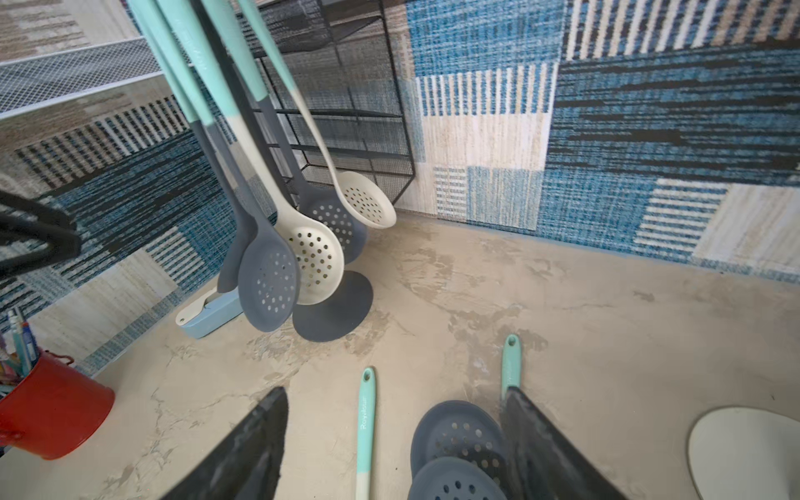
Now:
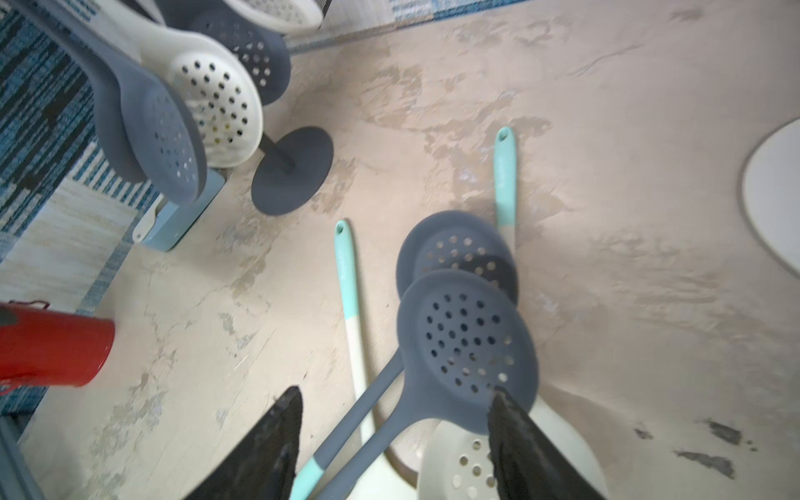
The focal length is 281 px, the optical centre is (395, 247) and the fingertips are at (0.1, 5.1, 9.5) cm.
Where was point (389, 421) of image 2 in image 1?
out of view
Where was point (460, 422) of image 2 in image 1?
out of view
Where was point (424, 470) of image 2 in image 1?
out of view
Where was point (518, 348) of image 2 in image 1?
out of view
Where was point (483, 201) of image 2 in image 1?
[491, 392]
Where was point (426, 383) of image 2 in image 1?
out of view
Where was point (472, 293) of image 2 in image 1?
[480, 486]
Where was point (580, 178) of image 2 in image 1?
[569, 400]
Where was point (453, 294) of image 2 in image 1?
[463, 483]
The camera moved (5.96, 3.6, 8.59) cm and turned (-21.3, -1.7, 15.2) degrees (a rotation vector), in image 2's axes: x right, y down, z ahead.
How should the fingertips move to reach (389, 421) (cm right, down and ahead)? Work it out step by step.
Same point in image 1: out of view, so can't triangulate
Depth by eye ≈ 21.7 cm
Right of the camera ≈ -0.5 cm
Down from the camera ≈ 12.6 cm
From the fingertips = (right, down, depth) - fingertips = (-0.5, 12.6, 21.7) - (0.1, 5.1, 9.5) = (-0.6, 7.5, 12.2) cm
Is that point where the fingertips would close? no
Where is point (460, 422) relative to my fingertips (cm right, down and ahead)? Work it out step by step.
Same point in image 1: out of view, so can't triangulate
Depth by eye ≈ 19.7 cm
Right of the camera ≈ 4.5 cm
Down from the camera ≈ 11.5 cm
From the fingertips = (right, down, depth) - fingertips = (4.5, 11.5, 19.7) - (0.1, 5.1, 9.5) = (4.4, 6.4, 10.2) cm
Is that point where the fingertips would close? no
